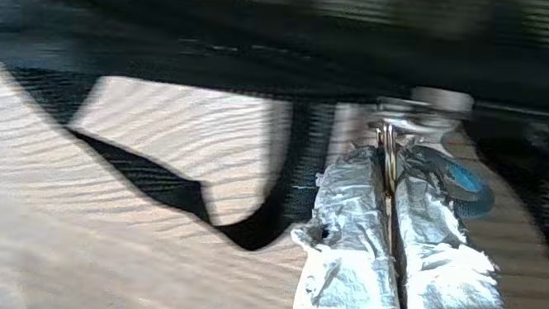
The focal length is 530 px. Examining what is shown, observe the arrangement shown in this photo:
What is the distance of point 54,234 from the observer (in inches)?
15.01

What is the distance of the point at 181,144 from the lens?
0.314 meters

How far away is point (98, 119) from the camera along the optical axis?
336 mm

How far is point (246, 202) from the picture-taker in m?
0.297

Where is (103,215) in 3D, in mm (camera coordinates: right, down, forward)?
(-108, 40, 357)

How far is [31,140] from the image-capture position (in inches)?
14.70

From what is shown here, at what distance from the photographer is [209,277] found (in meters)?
0.327

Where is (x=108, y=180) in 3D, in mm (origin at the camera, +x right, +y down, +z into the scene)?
(-102, 17, 349)

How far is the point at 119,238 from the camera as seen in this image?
13.99 inches

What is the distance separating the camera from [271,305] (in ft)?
1.018
